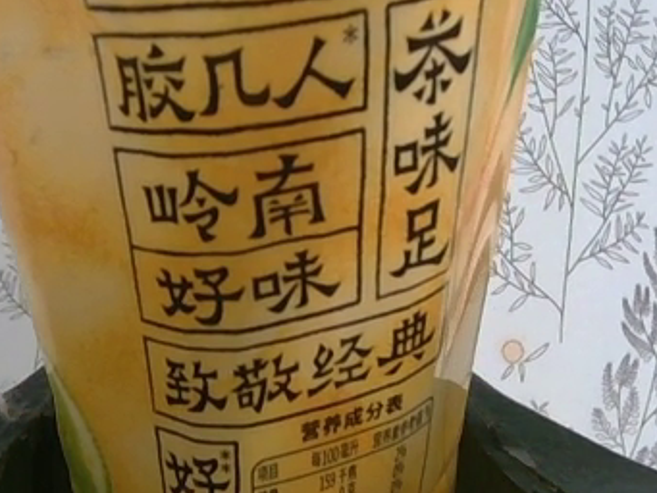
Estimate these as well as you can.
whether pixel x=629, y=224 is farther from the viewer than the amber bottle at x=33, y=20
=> Yes
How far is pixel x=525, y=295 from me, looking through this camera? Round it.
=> 30 cm
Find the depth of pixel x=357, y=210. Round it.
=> 7 cm
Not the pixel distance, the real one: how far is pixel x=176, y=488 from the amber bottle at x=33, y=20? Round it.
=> 5 cm
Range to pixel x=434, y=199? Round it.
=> 7 cm
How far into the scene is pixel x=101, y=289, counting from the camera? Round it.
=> 7 cm
